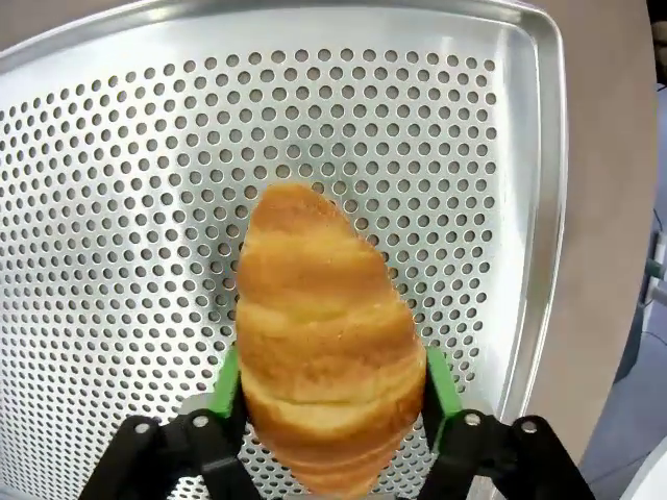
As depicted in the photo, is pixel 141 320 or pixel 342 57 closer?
pixel 342 57

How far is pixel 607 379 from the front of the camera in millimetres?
186

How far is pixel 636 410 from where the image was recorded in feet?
4.336

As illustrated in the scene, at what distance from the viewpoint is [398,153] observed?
0.135 m

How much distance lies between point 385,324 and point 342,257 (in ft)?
0.076

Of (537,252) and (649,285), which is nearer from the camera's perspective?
(537,252)

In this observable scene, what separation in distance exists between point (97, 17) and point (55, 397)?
18.6 cm

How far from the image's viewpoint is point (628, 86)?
0.133m

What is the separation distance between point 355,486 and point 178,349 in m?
0.093

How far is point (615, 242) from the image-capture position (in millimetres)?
157

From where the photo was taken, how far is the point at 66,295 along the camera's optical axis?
0.457 feet

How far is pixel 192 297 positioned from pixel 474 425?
0.114 m

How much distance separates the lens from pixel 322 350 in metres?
0.103

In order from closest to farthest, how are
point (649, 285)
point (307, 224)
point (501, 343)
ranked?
point (307, 224) → point (501, 343) → point (649, 285)

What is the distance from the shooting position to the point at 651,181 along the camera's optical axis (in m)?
0.150

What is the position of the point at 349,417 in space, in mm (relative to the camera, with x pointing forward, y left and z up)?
(103, -4, -46)

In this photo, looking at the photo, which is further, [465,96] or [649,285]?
[649,285]

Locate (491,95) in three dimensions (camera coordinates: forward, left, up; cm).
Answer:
(13.2, -6.3, 6.5)

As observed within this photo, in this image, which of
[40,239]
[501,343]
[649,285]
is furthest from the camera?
[649,285]

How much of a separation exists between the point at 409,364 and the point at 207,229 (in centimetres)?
8.8

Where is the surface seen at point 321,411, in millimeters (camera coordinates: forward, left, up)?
(103, 4, -45)

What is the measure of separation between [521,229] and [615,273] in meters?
0.074

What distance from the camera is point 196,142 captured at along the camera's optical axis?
0.129 metres
